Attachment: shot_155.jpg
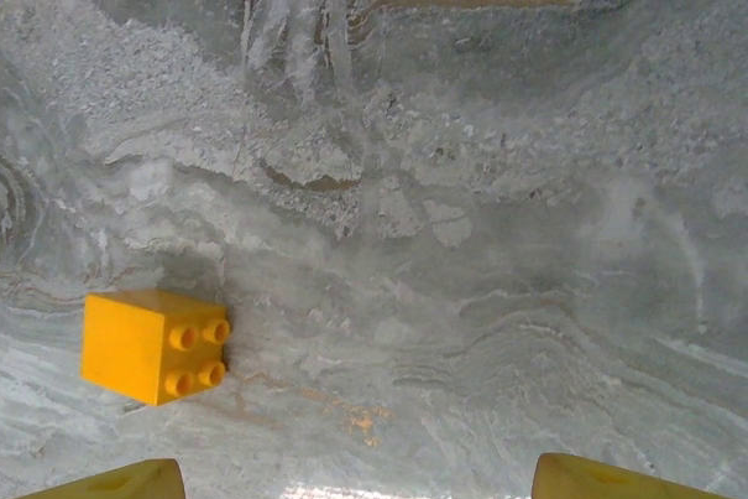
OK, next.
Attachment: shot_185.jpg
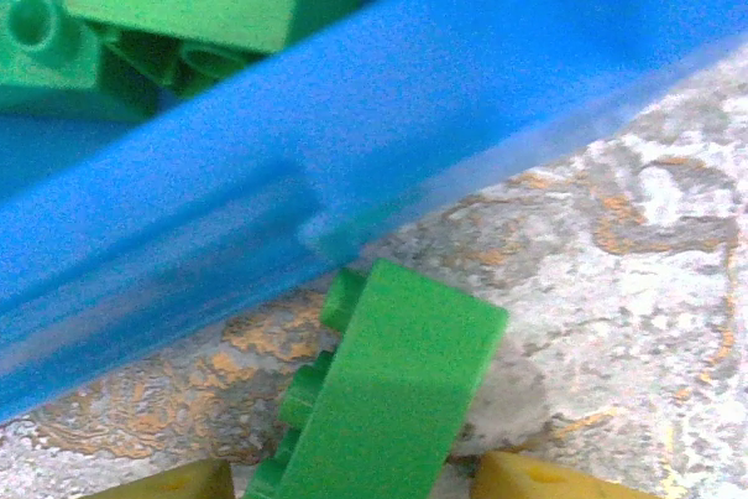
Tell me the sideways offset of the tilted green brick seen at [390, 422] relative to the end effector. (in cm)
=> right by 0.4 cm
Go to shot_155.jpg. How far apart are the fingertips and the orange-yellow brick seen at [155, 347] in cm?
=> 9.3 cm
